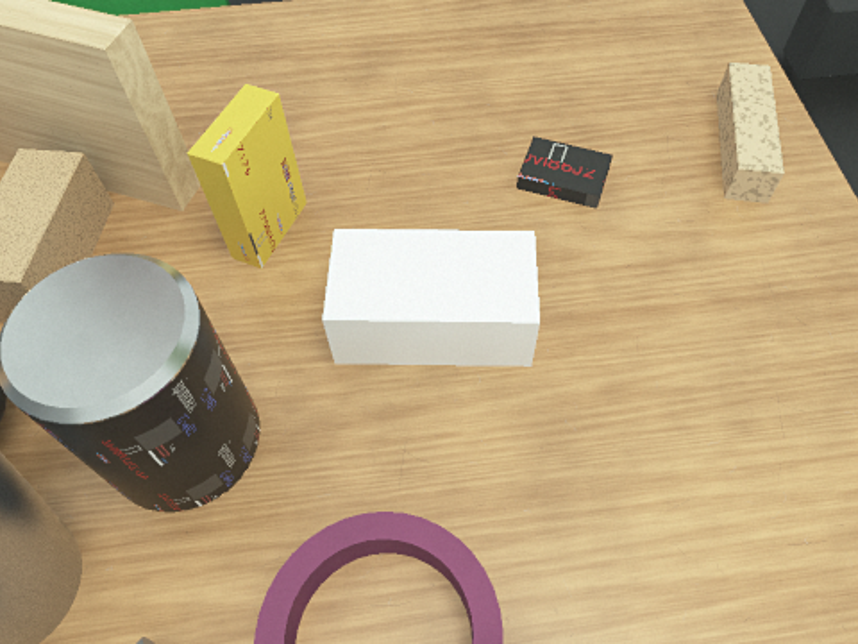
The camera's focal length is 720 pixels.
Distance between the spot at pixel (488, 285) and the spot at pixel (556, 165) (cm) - 12.5cm
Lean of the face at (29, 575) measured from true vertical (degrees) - 7°
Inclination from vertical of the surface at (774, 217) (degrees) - 90°
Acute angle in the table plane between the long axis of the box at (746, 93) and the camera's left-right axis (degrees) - 81°
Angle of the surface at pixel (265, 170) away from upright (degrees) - 0°
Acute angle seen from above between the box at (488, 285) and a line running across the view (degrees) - 2°
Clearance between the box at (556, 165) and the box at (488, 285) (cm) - 6.4cm
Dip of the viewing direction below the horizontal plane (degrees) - 58°
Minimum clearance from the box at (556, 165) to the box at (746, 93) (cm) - 7.0cm
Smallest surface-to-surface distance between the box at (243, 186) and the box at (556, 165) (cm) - 12.9cm
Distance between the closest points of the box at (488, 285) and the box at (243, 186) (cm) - 4.7cm
